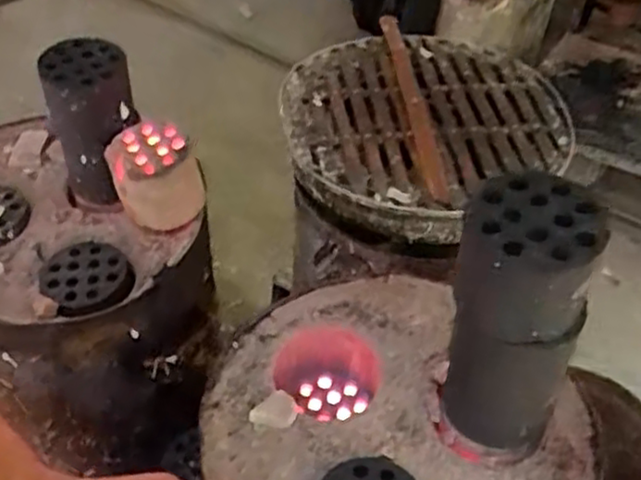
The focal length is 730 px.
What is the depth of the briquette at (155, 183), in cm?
87.3
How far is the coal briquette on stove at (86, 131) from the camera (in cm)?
88.6
